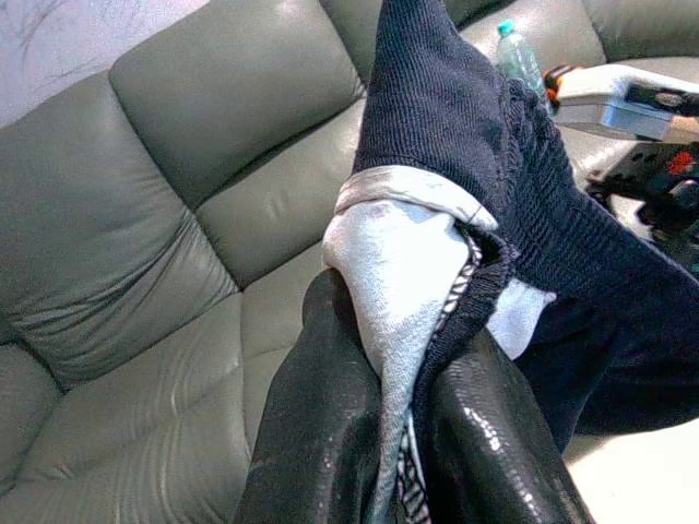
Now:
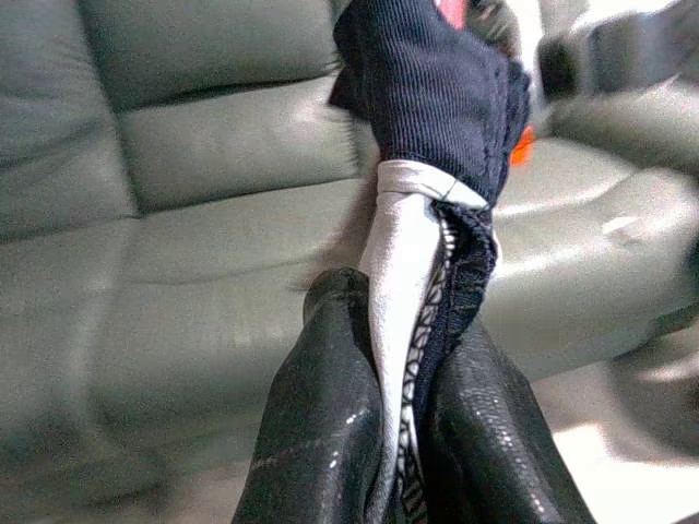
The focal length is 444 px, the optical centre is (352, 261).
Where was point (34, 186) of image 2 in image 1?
[153, 294]
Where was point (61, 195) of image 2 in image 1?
[175, 295]
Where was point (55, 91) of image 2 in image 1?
[142, 210]
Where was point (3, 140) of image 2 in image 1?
[119, 266]
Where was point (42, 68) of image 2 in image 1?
[127, 196]
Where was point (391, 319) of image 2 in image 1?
moved
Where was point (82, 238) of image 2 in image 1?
[203, 326]
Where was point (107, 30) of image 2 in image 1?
[164, 142]
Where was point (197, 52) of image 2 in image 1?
[239, 130]
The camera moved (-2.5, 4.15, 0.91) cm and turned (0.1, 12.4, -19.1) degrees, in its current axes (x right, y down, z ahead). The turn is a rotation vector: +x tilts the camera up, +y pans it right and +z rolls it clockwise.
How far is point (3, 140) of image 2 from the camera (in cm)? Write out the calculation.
Match in image 1: (119, 266)
Lens distortion: small
Corrected for the turn = (119, 266) rotated by (-0.1, -12.4, 19.1) degrees = (-6, 162)
Shift in y = 162 - 140 = 22 px
Pixels from centre = 162 - 261 = -99 px
Depth = (focal length × move down - pixels from centre × move ahead) / shift = (444 × 4.15 - (-99) × 0.91) / 22 = (1842.6 - (-90.09)) / 22 = 1932.69 / 22 = 87.8 cm
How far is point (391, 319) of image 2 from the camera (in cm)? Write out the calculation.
Match in image 1: it moved, so can't triangulate
Estimated depth ≈ 6.4 cm
